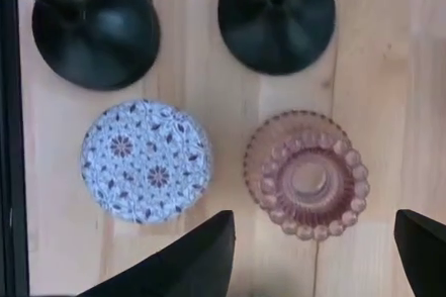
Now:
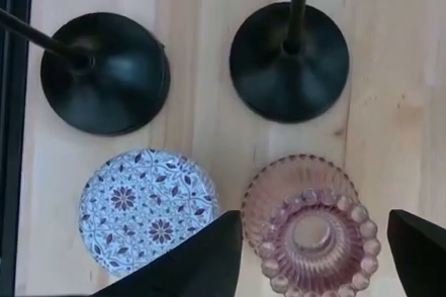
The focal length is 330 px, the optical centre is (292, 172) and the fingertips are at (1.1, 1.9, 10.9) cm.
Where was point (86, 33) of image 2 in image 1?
out of view
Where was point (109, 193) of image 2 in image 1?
[108, 142]
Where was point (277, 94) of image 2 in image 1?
[265, 46]
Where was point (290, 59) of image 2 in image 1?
[276, 9]
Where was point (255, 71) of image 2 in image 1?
[242, 22]
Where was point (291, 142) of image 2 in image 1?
[280, 94]
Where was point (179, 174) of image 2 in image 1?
[172, 122]
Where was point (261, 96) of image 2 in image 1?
[249, 48]
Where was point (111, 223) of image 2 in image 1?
[112, 170]
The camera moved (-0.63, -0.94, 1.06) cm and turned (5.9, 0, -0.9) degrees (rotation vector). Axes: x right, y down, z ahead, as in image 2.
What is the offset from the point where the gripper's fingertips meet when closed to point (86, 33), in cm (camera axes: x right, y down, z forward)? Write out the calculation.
In image 1: out of view, so can't triangulate
Estimated depth ≈ 17.4 cm
Right of the camera ≈ -11.0 cm
Down from the camera ≈ -7.4 cm
Offset = (right, down, depth) - fingertips = (-11.0, -7.4, 17.4) - (1.1, 1.9, 10.9) = (-12.1, -9.3, 6.5) cm
Between the fingers? no
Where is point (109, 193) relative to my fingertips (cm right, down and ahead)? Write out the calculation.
In image 1: (108, 142)
Lens distortion: small
Without the rotation = (108, 142) rotated by (-5.9, 0, 0.9) degrees = (109, 173)
Parallax in y = 173 - 193 = -20 px
Pixels from centre = 173 - 172 = 1 px
Depth = (focal length × move down - pixels from centre × move ahead) / parallax = (330 × (-0.94) - 1 × 1.06) / (-20) = (-310.2 - 1.06) / (-20) = -311.26 / (-20) = 15.6 cm
Right of the camera = (x - centre x) × depth / focal length = (109 - 292) × 15.6 / 330 = -8.7 cm
Down from the camera = (y - centre y) × depth / focal length = (193 - 172) × 15.6 / 330 = 1.0 cm
Offset = (right, down, depth) - fingertips = (-8.7, 1.0, 15.6) - (1.1, 1.9, 10.9) = (-9.8, -0.9, 4.7) cm
Between the fingers? no
